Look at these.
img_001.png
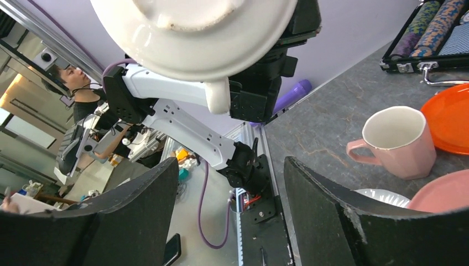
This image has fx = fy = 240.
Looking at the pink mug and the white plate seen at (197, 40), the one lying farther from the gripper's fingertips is the pink mug.
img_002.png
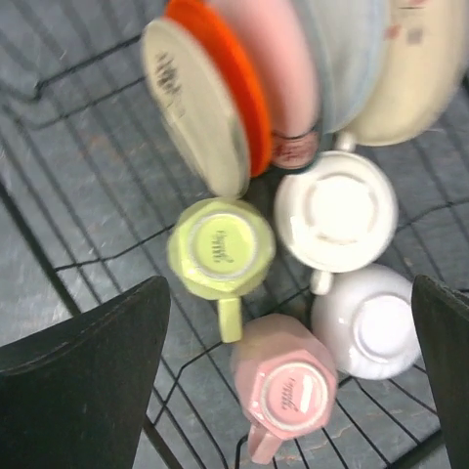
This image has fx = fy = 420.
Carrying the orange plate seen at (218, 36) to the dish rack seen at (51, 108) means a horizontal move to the left in the frame.
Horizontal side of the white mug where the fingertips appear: left
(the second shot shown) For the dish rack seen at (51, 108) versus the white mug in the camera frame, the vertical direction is up.
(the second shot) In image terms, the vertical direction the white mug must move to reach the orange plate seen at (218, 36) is up.
